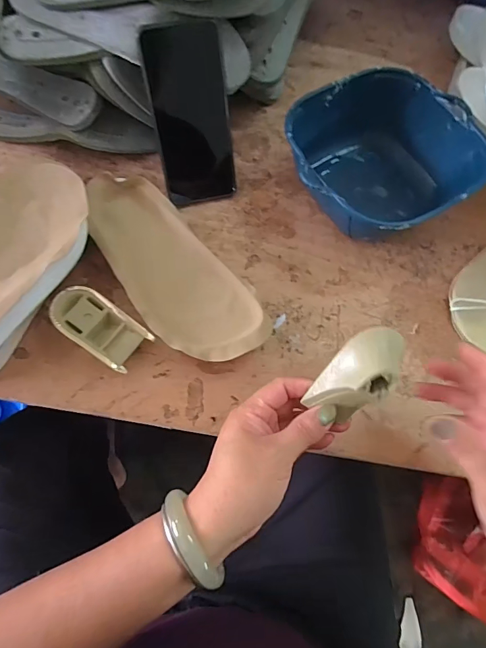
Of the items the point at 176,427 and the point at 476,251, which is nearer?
the point at 176,427

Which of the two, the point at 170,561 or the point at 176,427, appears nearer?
the point at 170,561

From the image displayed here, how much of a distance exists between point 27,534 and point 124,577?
324 mm

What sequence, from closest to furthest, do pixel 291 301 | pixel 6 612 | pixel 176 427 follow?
pixel 6 612 < pixel 176 427 < pixel 291 301

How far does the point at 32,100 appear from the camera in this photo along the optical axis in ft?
1.486

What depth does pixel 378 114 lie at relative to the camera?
1.548 ft

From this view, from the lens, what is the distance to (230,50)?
1.346 feet

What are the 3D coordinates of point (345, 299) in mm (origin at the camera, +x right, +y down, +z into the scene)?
(109, -25, 424)

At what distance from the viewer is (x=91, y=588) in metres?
0.261

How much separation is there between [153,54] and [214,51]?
57mm

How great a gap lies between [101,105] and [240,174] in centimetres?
16.8

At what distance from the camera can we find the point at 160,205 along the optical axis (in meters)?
0.420

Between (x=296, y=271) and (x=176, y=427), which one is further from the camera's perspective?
(x=296, y=271)

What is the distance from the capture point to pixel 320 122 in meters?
0.459

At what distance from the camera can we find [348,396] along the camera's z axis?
0.951 feet

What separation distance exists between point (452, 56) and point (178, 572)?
700mm

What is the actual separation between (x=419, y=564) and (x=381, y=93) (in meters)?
0.955

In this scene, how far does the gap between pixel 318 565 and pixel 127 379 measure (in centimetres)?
28.7

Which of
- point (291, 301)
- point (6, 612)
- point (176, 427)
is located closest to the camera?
point (6, 612)

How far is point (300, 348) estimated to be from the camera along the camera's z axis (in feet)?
1.319

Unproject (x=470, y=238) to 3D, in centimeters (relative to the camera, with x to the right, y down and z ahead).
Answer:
(26.0, -9.7, 45.7)

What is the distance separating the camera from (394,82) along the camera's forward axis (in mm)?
452

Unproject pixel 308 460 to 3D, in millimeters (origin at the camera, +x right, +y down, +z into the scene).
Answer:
(79, 165, 482)
